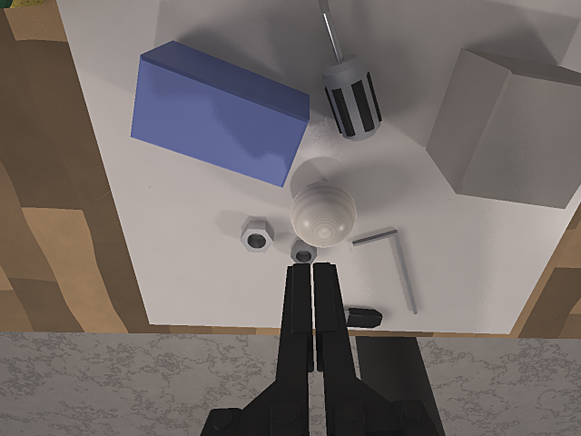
[request] Please compute the straight-line distance between the screwdriver at [349, 89] and the cube at [522, 128].
A: 78mm
B: 46mm
C: 226mm
D: 133mm
[reply] A
[request] i need the depth for the ball at [323, 213]
A: 365mm
B: 196mm
[reply] B
[request] Check whether the distance from the camera to the cube at [522, 128] exceeds 300mm.
A: No
B: Yes
[reply] A
